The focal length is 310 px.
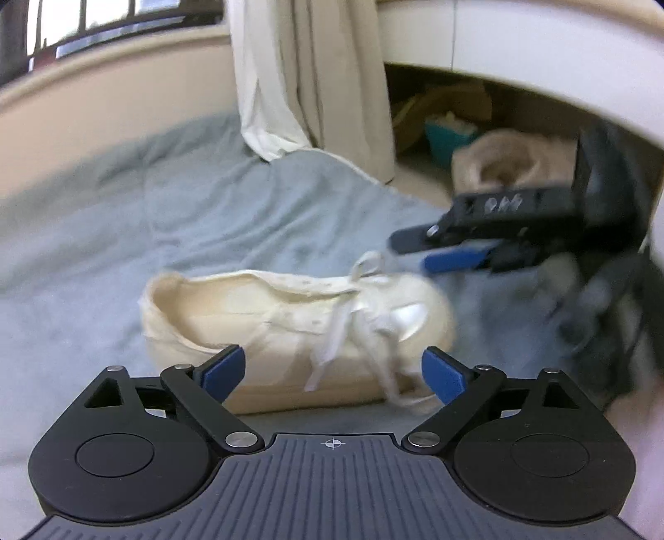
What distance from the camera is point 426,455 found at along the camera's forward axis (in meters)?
0.06

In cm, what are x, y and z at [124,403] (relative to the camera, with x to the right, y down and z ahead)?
(-5.5, 3.5, 6.4)

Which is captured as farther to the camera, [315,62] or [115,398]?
[315,62]

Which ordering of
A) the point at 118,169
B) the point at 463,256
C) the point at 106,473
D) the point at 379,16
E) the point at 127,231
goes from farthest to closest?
the point at 118,169 → the point at 379,16 → the point at 127,231 → the point at 463,256 → the point at 106,473

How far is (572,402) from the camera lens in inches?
2.46

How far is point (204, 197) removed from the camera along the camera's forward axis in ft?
1.35

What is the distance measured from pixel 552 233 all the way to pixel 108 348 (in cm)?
34.1

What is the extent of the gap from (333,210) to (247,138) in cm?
26.3

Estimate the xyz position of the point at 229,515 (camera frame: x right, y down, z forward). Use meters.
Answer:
(-0.017, 0.039, 0.037)

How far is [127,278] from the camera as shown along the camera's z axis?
305mm

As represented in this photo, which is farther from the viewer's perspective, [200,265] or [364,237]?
[364,237]

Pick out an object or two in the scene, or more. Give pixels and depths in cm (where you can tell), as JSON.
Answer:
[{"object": "lace", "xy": [365, 332]}, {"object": "grey-blue blanket", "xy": [187, 216], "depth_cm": 38.4}, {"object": "shoe", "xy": [291, 332]}]

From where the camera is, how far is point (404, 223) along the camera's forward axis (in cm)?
37.4

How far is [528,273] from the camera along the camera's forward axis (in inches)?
10.33

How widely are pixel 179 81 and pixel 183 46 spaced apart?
0.281 feet

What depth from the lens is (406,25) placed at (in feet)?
1.29

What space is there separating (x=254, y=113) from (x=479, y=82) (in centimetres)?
48.5

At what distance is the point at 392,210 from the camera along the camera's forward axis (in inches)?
15.88
